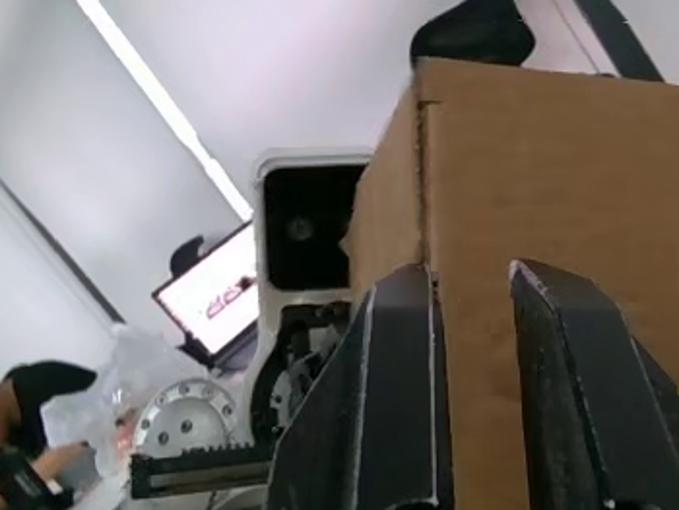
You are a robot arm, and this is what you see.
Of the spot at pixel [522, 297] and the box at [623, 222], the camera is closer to the spot at pixel [522, 297].
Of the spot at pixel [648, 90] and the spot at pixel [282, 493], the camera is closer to the spot at pixel [282, 493].
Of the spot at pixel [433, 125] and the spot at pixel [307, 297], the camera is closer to the spot at pixel [433, 125].
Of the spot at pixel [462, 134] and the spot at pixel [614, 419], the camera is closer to the spot at pixel [614, 419].
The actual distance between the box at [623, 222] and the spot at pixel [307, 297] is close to 14.1 centimetres.
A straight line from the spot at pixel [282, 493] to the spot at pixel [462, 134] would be 6.6 centimetres long.
